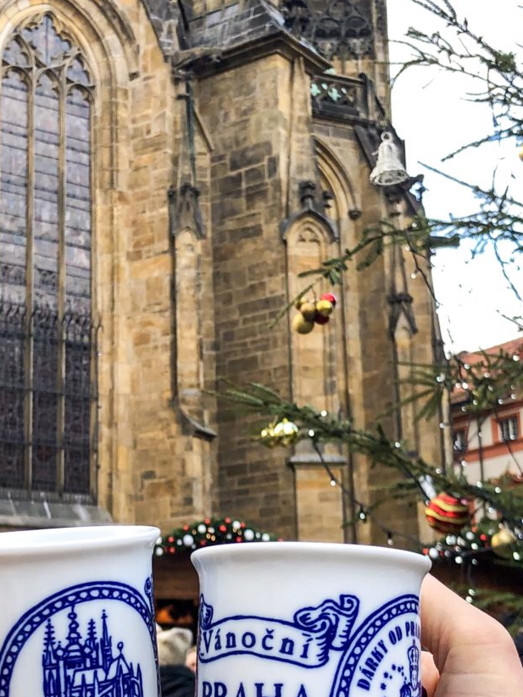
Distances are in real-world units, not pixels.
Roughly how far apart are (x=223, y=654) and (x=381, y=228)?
271cm

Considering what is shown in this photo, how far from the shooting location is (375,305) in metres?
21.0

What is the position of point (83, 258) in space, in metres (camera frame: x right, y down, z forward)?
(-2.48, -1.24, 16.91)

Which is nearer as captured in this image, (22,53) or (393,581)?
(393,581)

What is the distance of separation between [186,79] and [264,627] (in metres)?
16.7

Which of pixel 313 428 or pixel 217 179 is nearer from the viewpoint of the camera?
pixel 313 428

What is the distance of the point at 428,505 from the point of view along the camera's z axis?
147 inches

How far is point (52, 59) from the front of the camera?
17171mm

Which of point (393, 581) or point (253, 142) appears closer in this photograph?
point (393, 581)

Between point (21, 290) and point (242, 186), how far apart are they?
4019 mm

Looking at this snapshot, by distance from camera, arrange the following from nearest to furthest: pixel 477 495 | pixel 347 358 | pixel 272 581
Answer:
1. pixel 272 581
2. pixel 477 495
3. pixel 347 358

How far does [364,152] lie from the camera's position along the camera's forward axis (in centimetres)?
2172

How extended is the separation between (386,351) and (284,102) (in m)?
4.78

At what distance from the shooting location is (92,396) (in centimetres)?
1640

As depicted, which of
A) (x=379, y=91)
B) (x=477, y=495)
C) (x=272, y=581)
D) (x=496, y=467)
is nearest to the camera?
(x=272, y=581)

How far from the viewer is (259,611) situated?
1.27 metres

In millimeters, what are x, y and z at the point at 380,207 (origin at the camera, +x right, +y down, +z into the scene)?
(2037, -2414, 21472)

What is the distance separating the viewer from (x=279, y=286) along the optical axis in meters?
17.7

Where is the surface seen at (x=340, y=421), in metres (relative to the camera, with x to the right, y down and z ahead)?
(0.24, 0.23, 3.80)

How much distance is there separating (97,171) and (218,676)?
16.5m

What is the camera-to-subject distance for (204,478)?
631 inches

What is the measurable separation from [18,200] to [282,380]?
176 inches

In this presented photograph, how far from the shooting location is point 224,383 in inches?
666
